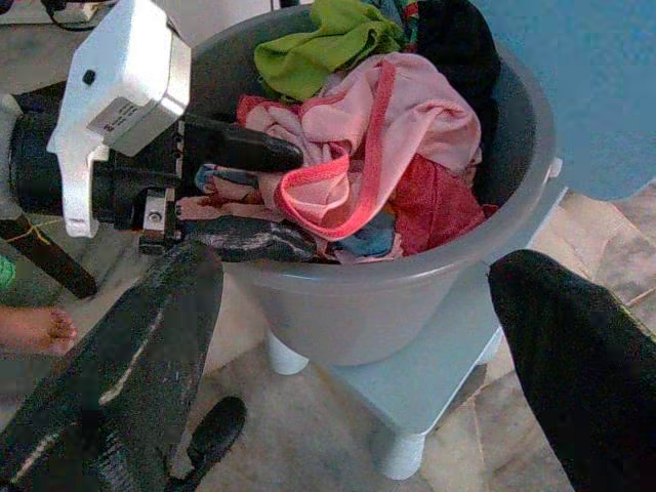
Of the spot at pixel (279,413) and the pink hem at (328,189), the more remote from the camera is the spot at pixel (279,413).
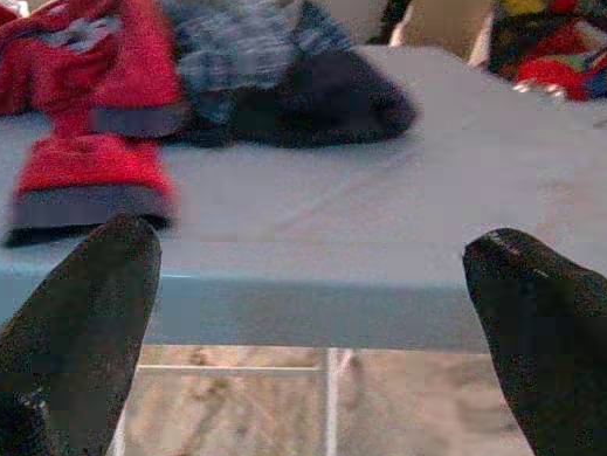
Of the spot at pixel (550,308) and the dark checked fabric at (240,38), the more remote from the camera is the dark checked fabric at (240,38).
